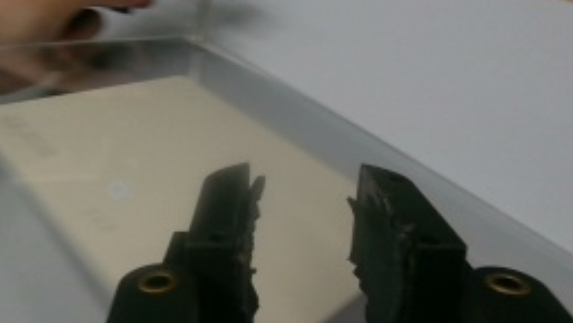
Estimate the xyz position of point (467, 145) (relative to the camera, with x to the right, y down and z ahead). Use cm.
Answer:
(10.3, -0.9, 28.6)

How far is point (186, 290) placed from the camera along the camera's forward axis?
7.0cm

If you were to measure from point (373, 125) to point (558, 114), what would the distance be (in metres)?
0.105

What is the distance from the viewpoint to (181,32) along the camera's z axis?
0.402 meters

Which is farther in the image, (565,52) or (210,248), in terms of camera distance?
(565,52)

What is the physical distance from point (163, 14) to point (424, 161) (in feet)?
0.878

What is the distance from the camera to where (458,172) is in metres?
0.274

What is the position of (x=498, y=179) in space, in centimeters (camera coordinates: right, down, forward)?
(11.4, 1.0, 26.9)

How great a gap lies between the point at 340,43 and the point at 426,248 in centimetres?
31.0

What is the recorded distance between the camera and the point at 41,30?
28.8 centimetres

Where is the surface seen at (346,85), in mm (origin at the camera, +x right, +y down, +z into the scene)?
(40, -51, 333)

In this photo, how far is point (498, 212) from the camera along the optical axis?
25.5 centimetres

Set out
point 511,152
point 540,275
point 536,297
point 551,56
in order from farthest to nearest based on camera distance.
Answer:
point 551,56 > point 511,152 > point 540,275 > point 536,297

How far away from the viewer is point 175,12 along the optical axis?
0.424 m

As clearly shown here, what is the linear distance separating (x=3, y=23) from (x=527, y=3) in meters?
0.352

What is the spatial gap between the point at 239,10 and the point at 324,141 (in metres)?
0.170

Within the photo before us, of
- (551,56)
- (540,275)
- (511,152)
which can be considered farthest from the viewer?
(551,56)

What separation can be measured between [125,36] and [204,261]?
1.240 ft

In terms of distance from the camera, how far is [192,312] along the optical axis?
0.213 feet

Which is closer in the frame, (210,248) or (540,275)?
(210,248)

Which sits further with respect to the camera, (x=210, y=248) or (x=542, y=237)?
(x=542, y=237)

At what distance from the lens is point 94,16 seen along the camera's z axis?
326 mm

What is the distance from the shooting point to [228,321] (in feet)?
0.251
